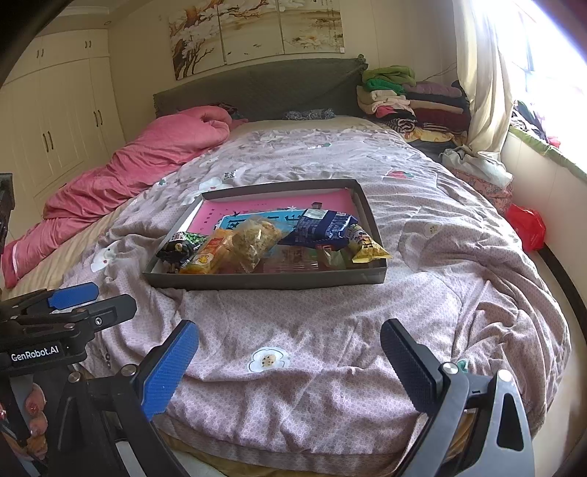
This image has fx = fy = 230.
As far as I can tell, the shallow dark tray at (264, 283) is 233 mm from the camera.
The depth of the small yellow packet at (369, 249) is 217 mm.
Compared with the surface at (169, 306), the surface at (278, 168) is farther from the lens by 324 mm.
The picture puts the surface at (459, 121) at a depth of 1122 mm.
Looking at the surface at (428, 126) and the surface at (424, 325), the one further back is the surface at (428, 126).
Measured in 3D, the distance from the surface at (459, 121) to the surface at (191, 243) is 1943 mm.
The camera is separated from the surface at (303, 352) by 196 mm.
